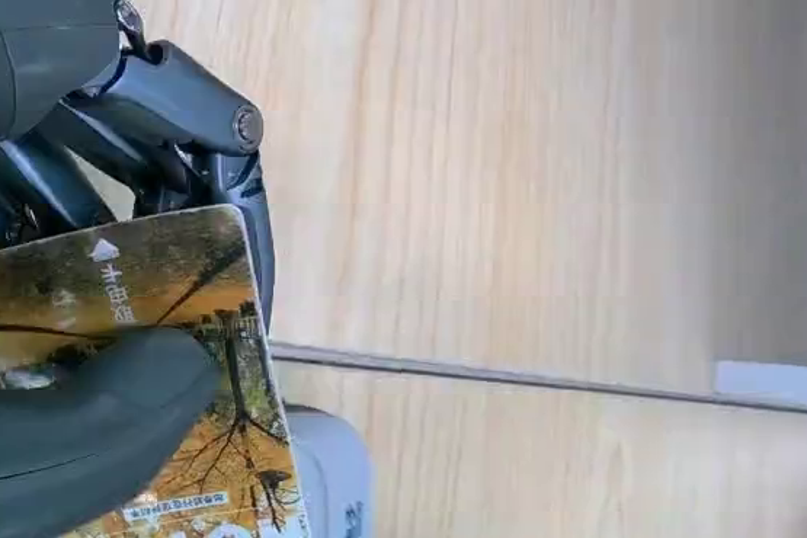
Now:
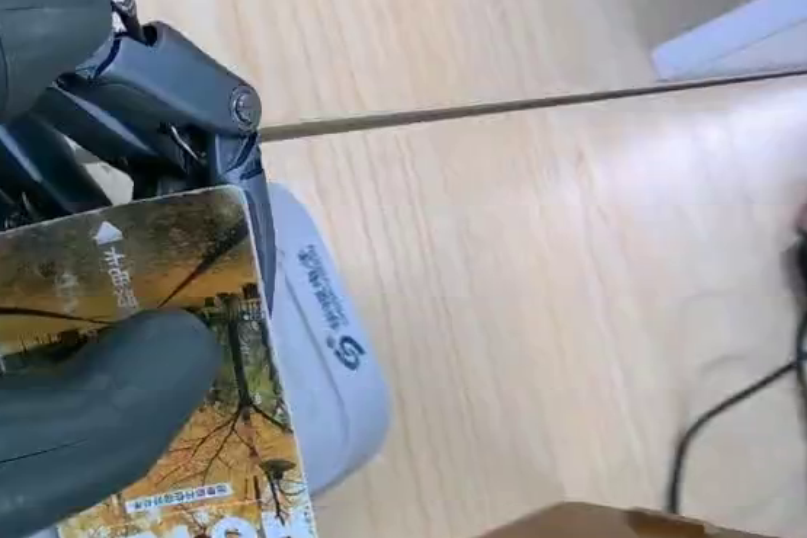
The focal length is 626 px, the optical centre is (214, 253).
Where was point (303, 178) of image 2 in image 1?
[358, 411]
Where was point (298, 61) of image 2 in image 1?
[393, 293]
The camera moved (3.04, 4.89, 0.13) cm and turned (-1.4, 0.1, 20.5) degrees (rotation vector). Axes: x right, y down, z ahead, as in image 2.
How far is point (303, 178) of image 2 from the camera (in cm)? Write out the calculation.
Same point in image 1: (358, 411)
Lens distortion: small
Corrected for the turn = (358, 411) rotated by (1.4, -0.1, -20.5) degrees = (399, 335)
Parallax in y = 335 - 178 = 157 px
Pixels from centre = 335 - 253 = 82 px
Depth = (focal length * move down - pixels from centre * move ahead) / parallax = (626 * 4.89 - 82 * 0.13) / 157 = (3061.14 - 10.66) / 157 = 3050.48 / 157 = 19.4 cm
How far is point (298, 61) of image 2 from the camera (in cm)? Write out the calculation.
Same point in image 1: (393, 293)
Lens distortion: small
Corrected for the turn = (393, 293) rotated by (1.4, -0.1, -20.5) degrees = (392, 213)
Parallax in y = 213 - 61 = 152 px
Pixels from centre = 213 - 253 = -40 px
Depth = (focal length * move down - pixels from centre * move ahead) / parallax = (626 * 4.89 - (-40) * 0.13) / 152 = (3061.14 - (-5.2)) / 152 = 3066.34 / 152 = 20.2 cm
